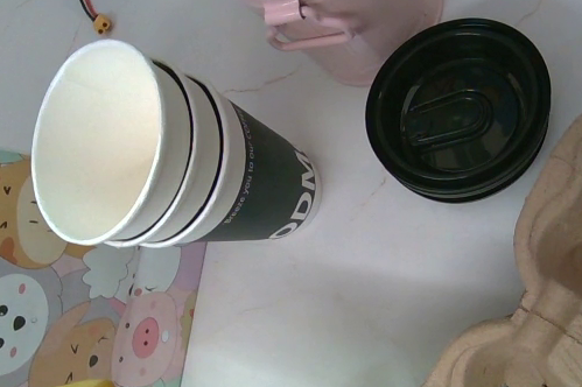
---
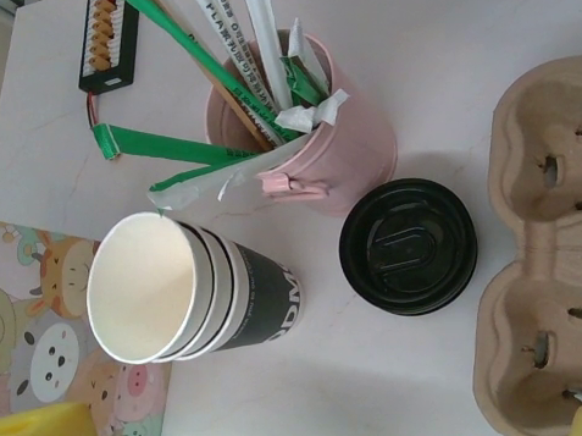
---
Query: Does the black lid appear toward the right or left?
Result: right
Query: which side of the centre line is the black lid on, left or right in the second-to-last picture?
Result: right
